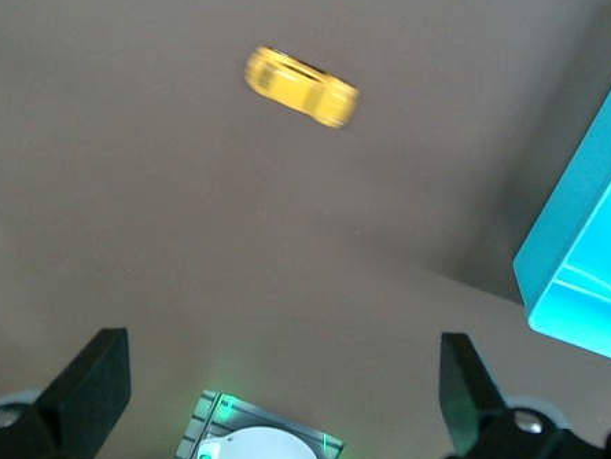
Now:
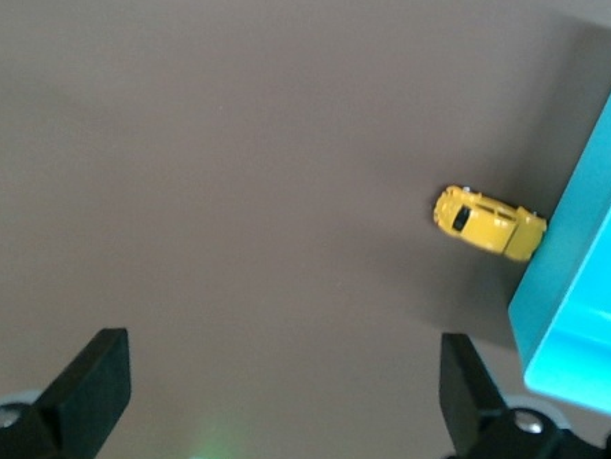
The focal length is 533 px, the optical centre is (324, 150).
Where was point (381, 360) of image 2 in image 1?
[389, 307]
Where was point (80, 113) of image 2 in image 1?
[120, 56]
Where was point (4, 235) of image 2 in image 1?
[39, 171]
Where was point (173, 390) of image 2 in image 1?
[191, 327]
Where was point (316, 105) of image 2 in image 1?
[348, 61]
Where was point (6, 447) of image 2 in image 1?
on the gripper
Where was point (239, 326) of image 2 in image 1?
[259, 268]
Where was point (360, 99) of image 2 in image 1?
[390, 58]
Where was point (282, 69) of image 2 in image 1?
[318, 25]
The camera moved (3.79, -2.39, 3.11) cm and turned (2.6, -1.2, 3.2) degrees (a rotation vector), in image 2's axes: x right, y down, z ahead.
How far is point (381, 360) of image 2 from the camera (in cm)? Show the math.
In image 1: (389, 307)
Lens distortion: small
With the camera's turn undone = (389, 307) rotated by (-2.6, 1.2, -3.2) degrees = (411, 330)
Shift in x = 411 - 381 = 30 px
Pixels from centre = 411 - 324 = 87 px
Depth = (focal length * move right - pixels from centre * move ahead) / shift = (533 * 3.79 - 87 * 3.11) / 30 = (2020.07 - 270.57) / 30 = 1749.5 / 30 = 58.3 cm
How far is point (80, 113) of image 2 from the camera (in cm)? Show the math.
In image 1: (120, 56)
Lens distortion: small
With the camera's turn undone = (120, 56) rotated by (-2.6, 1.2, -3.2) degrees = (130, 92)
Shift in x = 130 - 80 = 50 px
Pixels from centre = 130 - 324 = -194 px
Depth = (focal length * move right - pixels from centre * move ahead) / shift = (533 * 3.79 - (-194) * 3.11) / 50 = (2020.07 - (-603.34)) / 50 = 2623.41 / 50 = 52.5 cm
